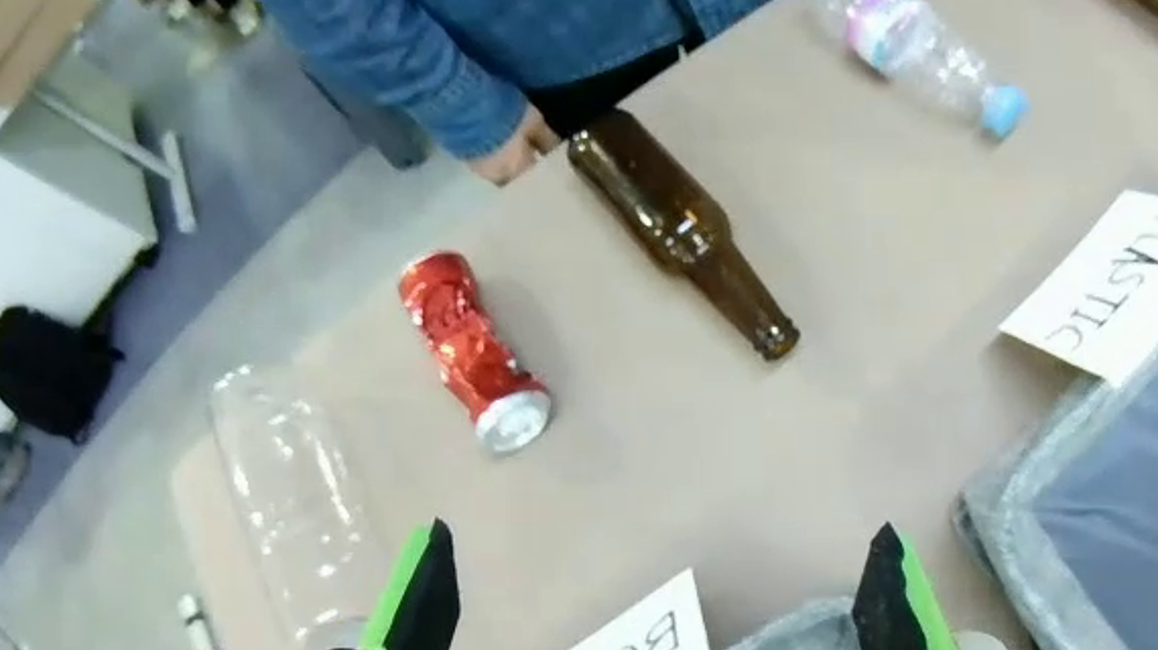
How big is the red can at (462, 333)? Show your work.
Actual span ≈ 13.9 cm
Opposite edges: (416, 260), (531, 442)
Span in pixels = √((531 - 416)² + (442 - 260)²) = 215 px
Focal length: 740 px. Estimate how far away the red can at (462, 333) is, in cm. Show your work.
Depth = focal length × actual span / span in pixels = 740 × 13.9 / 215 = 47.8 cm
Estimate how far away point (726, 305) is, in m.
0.41
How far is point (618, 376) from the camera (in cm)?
45.5
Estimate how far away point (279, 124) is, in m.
2.20
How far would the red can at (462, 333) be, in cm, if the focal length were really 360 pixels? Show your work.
Depth = focal length × actual span / span in pixels = 360 × 13.9 / 215 = 23.3 cm
